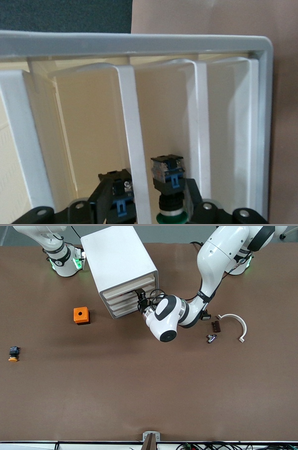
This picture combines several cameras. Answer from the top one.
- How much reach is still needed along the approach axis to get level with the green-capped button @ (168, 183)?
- Around 5 centimeters to go.
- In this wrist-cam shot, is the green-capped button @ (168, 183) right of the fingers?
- yep
